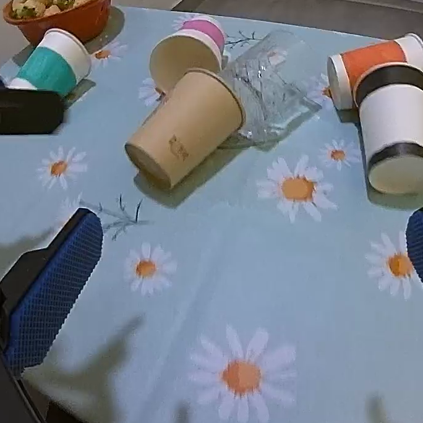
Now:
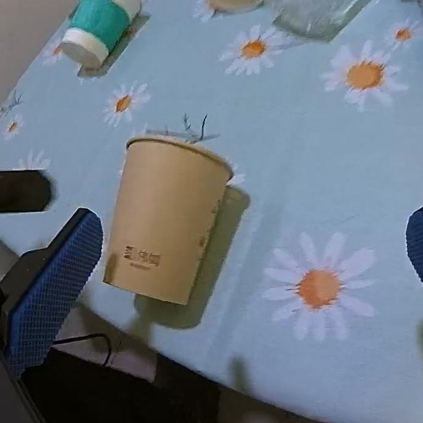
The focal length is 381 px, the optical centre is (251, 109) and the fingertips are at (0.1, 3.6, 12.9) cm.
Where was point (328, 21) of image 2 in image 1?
[269, 130]
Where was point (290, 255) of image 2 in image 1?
[216, 344]
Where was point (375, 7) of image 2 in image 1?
[314, 123]
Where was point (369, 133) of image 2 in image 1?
[297, 242]
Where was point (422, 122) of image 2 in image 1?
[346, 238]
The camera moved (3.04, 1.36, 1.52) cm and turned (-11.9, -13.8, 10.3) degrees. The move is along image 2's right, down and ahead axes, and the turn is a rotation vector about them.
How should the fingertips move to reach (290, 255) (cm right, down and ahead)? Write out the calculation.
In image 1: (216, 344)
Lens distortion: noticeable, but triangulation still works here
Without the rotation = (216, 344) rotated by (11.9, 13.8, -10.3) degrees = (340, 243)
Parallax in x = 340 - 290 = 50 px
Pixels from centre = 340 - 251 = 89 px
Depth = (focal length · move right - pixels from centre · move ahead) / parallax = (381 · 3.04 - 89 · 1.52) / 50 = (1158.24 - 135.28) / 50 = 1022.96 / 50 = 20.5 cm
Right of the camera ≈ 2.3 cm
Down from the camera ≈ 8.3 cm
Offset = (right, down, depth) - fingertips = (2.3, 8.3, 20.5) - (0.1, 3.6, 12.9) = (2.2, 4.7, 7.6) cm
Between the fingers? no
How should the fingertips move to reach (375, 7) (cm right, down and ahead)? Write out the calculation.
In image 1: (314, 123)
Lens distortion: too large to triangulate
Depth ≈ 31.9 cm
Right of the camera ≈ 11.1 cm
Down from the camera ≈ -9.1 cm
Offset = (right, down, depth) - fingertips = (11.1, -9.1, 31.9) - (0.1, 3.6, 12.9) = (11.0, -12.7, 19.0) cm
Between the fingers? no
